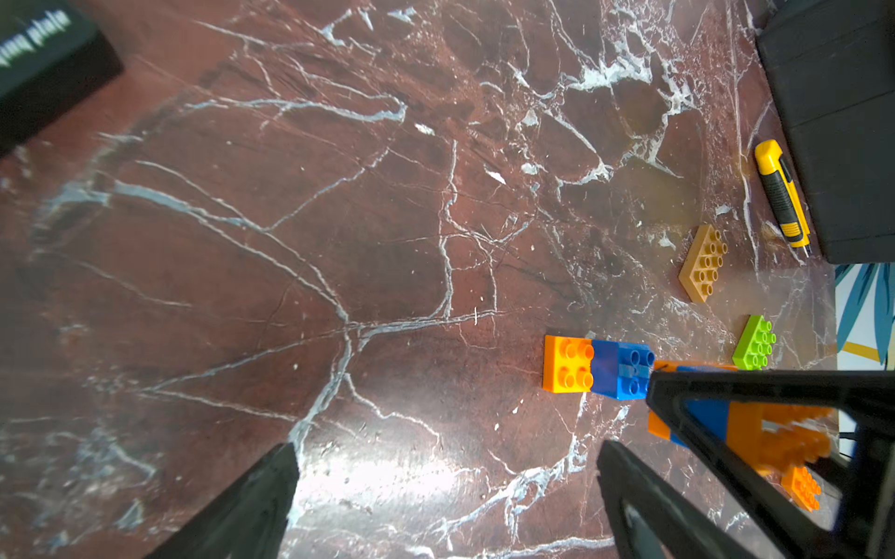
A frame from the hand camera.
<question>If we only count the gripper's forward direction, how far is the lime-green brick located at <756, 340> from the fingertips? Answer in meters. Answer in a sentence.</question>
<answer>In the gripper's forward direction, the gap from the tips to the lime-green brick located at <756, 340> measures 0.195 meters.</answer>
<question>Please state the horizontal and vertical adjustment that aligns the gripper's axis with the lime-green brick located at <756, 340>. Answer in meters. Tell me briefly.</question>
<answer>It's 0.318 meters right and 0.108 meters down.</answer>
